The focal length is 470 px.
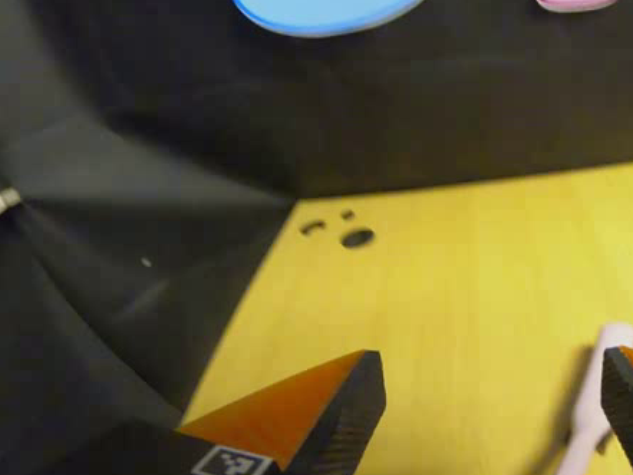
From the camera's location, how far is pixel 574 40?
44.0 centimetres

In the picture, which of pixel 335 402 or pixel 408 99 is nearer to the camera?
pixel 335 402

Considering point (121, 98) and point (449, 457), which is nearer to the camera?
point (449, 457)

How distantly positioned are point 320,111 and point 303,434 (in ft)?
1.789

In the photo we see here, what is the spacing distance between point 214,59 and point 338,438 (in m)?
0.578

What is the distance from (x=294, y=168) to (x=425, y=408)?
0.422m

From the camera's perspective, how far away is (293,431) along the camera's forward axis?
0.112 metres

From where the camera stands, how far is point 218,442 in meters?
0.107

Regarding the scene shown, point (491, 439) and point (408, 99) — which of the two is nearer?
point (491, 439)

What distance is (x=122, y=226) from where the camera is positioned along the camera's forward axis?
74.1 centimetres

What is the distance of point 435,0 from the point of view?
454 mm

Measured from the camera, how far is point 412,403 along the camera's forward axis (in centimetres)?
41.0

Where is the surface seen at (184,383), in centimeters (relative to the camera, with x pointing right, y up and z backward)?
(-23.2, -27.2, -70.3)

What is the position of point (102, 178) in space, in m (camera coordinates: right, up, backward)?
(-0.366, 0.086, -0.710)

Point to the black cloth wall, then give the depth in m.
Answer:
[135,98], 0.645 m

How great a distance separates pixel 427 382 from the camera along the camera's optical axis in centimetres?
42.4

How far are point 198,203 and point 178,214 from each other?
0.162ft

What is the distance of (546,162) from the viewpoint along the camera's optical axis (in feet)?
1.886
